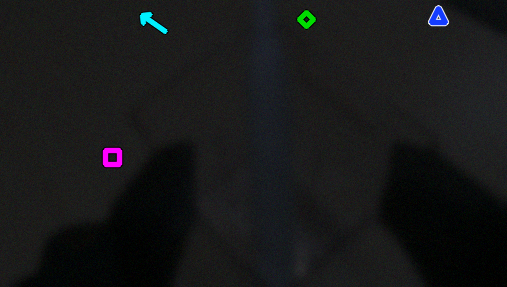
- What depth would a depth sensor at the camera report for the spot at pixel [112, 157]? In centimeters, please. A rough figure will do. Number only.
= 28
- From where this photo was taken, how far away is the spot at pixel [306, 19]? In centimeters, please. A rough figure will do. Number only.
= 38
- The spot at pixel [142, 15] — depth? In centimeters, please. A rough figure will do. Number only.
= 38
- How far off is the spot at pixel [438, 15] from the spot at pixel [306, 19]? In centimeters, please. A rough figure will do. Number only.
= 14
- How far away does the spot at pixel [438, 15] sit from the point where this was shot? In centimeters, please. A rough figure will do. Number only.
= 37
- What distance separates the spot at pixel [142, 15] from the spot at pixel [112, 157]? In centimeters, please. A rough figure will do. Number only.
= 18
